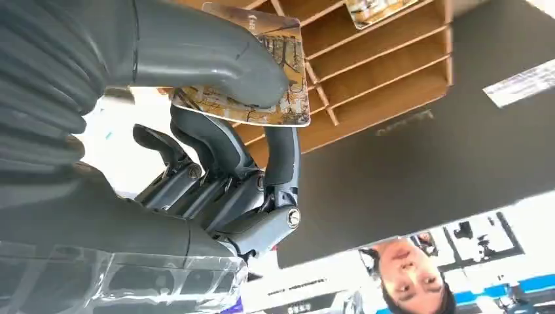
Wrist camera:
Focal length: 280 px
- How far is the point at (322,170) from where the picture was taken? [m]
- 0.341 meters
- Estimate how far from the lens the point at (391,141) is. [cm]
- 31.3 centimeters
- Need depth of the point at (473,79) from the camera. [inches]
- 11.6 inches
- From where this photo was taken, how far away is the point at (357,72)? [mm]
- 242 millimeters
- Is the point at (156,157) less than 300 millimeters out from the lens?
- No
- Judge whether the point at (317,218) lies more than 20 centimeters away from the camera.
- Yes
